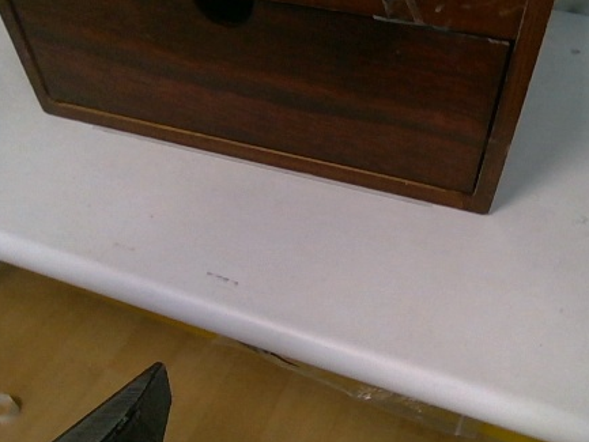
- Identify whether the drawer at pixel (388, 99) is left or right of the gripper in the image.
- right
- How far must you still advance to be level with the drawer at pixel (388, 99), in centimeters?
- roughly 24.1cm
